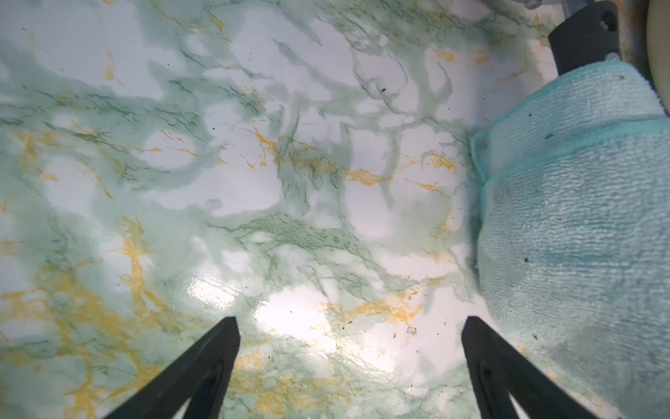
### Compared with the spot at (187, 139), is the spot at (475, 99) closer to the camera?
No.

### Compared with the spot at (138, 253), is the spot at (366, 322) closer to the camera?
No.

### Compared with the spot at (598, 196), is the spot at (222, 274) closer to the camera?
No.

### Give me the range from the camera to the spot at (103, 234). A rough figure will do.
6 in.

